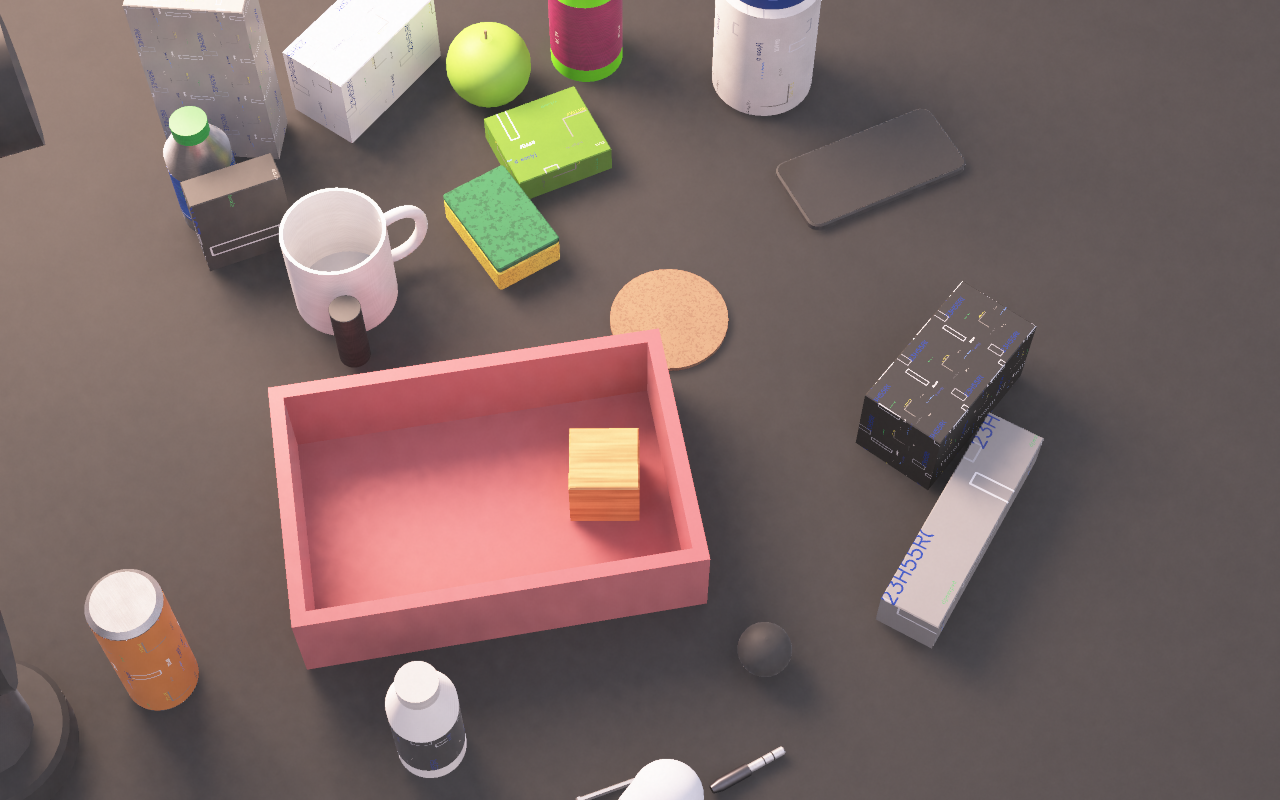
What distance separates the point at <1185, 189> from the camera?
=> About 5.5 feet.
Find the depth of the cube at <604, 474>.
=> About 4.8 feet.
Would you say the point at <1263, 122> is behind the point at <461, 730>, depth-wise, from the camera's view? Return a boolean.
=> True
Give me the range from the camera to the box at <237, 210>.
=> About 5.2 feet.
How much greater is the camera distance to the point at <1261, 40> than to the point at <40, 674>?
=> About 1.1 feet.
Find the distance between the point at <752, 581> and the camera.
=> About 4.9 feet.
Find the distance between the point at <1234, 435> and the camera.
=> About 5.1 feet.
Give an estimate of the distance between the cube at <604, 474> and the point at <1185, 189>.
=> About 1.9 feet.
